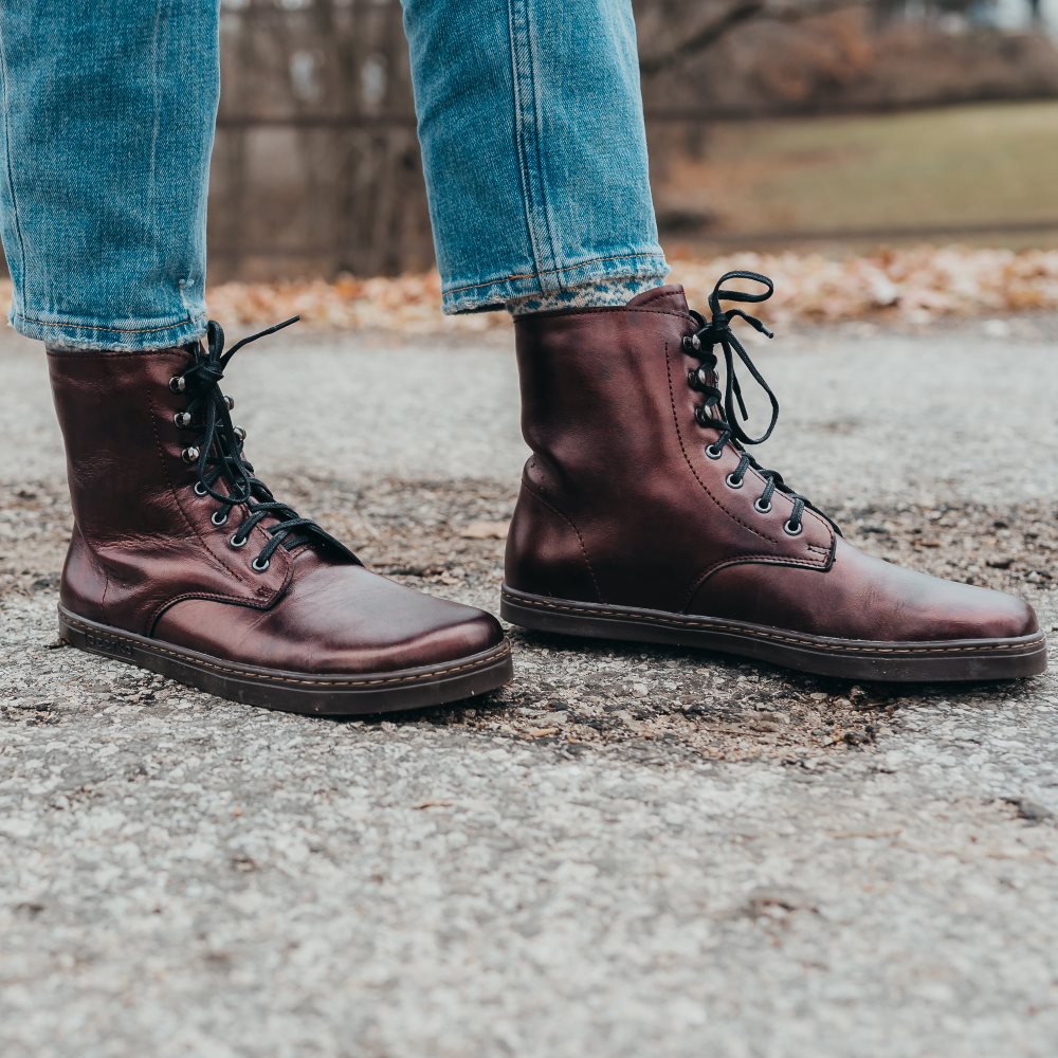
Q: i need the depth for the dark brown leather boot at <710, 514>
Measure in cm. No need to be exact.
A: 93
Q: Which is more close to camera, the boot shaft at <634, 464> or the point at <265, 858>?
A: point at <265, 858>
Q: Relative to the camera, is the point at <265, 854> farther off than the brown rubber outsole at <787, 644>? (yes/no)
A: No
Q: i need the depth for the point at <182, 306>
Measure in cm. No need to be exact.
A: 90
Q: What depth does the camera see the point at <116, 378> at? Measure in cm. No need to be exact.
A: 90
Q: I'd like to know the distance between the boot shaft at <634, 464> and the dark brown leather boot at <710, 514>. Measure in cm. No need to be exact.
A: 5
